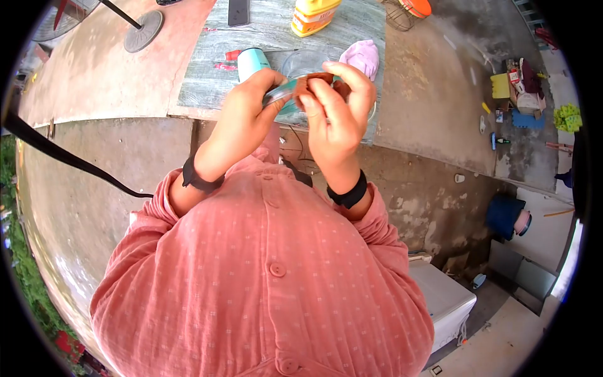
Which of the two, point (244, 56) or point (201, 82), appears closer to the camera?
point (244, 56)

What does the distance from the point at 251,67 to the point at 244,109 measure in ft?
1.129

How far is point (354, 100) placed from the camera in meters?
0.169

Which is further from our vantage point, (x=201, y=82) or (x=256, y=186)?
(x=201, y=82)

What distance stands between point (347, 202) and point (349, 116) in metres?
0.140

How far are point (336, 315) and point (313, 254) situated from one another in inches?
2.77

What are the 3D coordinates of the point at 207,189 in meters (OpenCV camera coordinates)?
(-0.112, 0.016, 0.233)

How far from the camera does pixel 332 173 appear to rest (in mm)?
238

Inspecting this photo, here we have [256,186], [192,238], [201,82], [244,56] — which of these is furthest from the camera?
[201,82]

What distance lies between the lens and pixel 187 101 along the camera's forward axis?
53.1 cm

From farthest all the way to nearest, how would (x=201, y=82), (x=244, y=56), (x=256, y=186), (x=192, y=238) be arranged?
(x=201, y=82) → (x=244, y=56) → (x=256, y=186) → (x=192, y=238)

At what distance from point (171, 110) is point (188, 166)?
108.0 cm

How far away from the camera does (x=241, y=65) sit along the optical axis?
46.8 centimetres

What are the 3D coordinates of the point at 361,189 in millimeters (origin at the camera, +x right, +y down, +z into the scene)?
(100, 19, 273)

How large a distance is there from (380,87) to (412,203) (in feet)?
4.154

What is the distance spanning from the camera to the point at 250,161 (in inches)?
18.26

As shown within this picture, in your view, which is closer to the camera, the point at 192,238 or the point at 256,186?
the point at 192,238

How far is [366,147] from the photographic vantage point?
55.02 inches

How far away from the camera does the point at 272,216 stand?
8.51 inches

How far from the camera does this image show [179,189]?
0.233 m

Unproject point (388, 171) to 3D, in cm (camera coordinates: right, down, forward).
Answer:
(77.2, -4.3, 145.0)

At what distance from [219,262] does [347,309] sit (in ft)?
0.420

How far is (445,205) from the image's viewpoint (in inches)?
63.48
